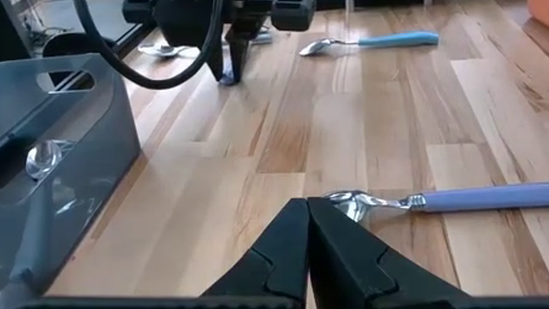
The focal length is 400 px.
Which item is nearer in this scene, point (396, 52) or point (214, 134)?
point (214, 134)

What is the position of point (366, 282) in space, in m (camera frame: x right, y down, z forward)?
(0.014, 0.020, 0.063)

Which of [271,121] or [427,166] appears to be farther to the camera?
[271,121]

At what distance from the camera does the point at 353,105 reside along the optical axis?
1.182 feet

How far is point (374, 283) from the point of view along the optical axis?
6.2cm

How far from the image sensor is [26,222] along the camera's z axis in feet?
0.724

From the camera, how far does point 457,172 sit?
0.886ft

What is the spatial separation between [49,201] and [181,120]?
0.546 ft

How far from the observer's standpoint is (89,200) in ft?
0.913

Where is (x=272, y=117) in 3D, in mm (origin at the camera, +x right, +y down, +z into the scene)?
(-2, -34, 363)

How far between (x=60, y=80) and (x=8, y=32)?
11.021 ft

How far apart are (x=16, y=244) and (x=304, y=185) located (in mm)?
177

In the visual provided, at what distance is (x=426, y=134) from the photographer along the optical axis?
1.016 ft

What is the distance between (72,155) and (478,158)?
27.5cm

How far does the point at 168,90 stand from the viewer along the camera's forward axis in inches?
17.44

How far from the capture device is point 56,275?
24.8cm

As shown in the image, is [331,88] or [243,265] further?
[331,88]

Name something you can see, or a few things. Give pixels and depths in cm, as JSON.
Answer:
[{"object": "purple-handled spoon", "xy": [456, 200], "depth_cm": 24.1}]
